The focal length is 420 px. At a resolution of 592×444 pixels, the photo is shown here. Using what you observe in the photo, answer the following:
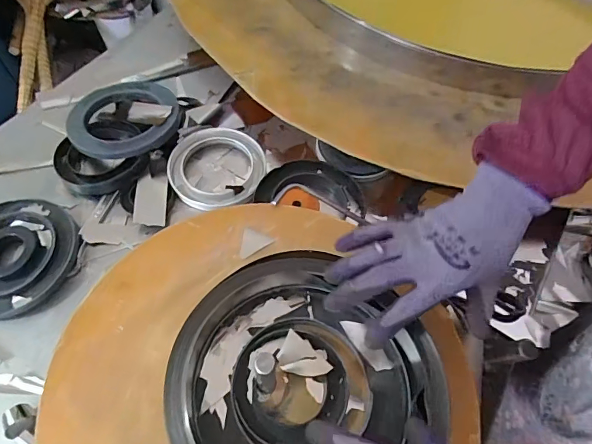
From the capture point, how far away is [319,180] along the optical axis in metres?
0.58

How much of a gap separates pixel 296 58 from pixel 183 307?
1.334 feet

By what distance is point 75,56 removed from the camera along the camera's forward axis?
68.61 inches

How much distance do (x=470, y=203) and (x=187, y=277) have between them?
291mm

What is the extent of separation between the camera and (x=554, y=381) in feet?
1.64

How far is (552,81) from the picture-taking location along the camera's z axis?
2.053 ft

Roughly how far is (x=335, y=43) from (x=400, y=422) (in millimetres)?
533

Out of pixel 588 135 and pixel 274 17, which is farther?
pixel 274 17

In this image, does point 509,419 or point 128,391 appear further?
point 509,419

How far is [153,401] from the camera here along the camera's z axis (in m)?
0.39

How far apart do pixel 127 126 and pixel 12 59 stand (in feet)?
3.92

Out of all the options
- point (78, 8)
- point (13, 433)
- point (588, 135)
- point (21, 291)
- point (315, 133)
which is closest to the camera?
point (588, 135)

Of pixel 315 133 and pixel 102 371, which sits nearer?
pixel 102 371

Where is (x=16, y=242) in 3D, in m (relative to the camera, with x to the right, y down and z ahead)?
(-0.346, 0.025, 0.511)

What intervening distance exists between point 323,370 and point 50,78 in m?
1.62

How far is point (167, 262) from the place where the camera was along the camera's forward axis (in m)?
0.46

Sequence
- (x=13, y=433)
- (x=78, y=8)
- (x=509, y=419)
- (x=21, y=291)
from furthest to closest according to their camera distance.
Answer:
(x=78, y=8) > (x=13, y=433) > (x=509, y=419) > (x=21, y=291)

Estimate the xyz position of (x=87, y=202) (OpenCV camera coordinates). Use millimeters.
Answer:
(-281, -26, 562)

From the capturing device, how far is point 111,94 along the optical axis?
0.62 meters

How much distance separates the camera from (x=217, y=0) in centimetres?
66.7

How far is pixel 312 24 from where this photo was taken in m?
0.67

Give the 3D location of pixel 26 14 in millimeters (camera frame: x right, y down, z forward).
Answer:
(-971, -746, 1490)

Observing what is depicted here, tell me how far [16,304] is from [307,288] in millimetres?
334
